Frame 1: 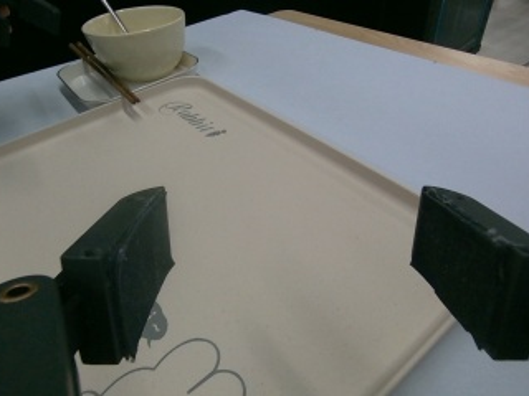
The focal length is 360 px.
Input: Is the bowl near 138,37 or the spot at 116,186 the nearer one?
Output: spot at 116,186
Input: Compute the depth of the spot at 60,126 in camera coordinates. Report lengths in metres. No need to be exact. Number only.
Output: 0.37
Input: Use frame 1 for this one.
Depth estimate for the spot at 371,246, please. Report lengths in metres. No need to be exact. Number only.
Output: 0.23
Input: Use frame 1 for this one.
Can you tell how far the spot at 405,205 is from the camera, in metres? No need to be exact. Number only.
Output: 0.25
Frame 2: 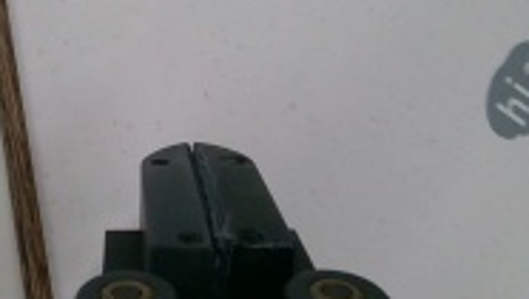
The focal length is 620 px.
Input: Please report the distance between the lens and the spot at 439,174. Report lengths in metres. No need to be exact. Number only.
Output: 0.17
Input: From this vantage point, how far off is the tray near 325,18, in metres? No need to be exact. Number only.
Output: 0.16
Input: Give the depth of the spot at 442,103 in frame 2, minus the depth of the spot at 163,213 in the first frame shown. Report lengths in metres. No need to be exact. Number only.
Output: 0.08
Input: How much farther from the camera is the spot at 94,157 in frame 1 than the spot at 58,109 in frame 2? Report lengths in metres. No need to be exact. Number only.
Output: 0.21
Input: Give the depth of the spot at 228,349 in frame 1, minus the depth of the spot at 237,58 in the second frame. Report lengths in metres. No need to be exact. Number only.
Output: 0.04
